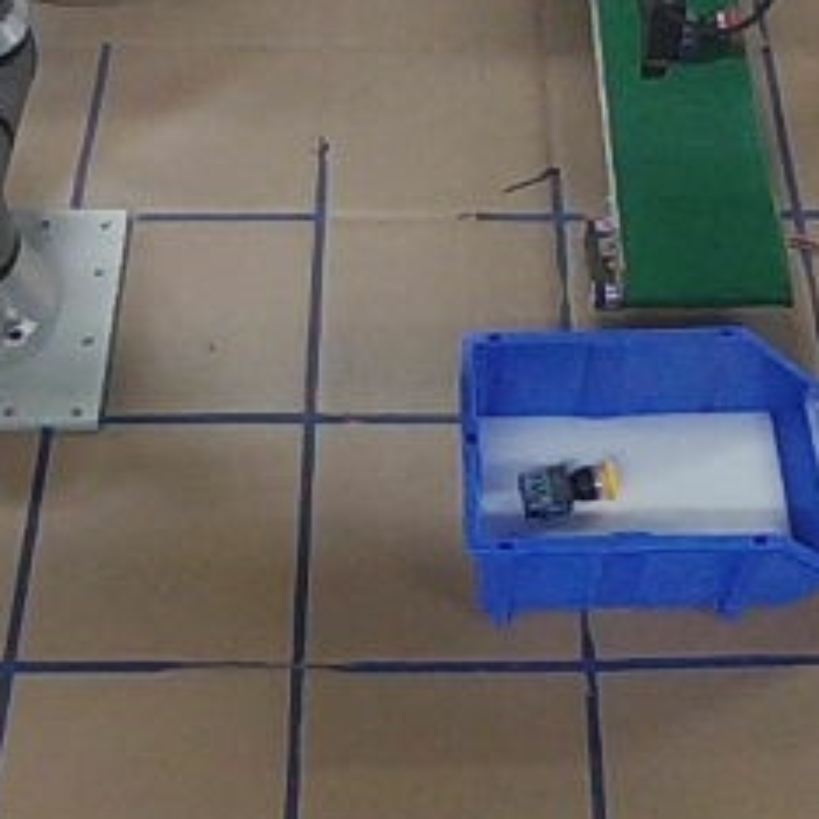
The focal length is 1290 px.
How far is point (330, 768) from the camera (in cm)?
102.0
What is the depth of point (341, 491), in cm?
114.6
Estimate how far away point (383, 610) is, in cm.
108.8
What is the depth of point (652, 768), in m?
1.02
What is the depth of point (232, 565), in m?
1.11
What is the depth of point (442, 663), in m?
1.06
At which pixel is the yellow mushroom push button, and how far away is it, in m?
(547, 491), 1.079 m
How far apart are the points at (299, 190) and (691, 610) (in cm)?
58.3
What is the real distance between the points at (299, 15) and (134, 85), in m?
0.20
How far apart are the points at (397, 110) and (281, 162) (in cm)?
13.9
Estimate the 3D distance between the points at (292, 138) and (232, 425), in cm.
35.3
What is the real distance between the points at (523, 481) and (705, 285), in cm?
25.8
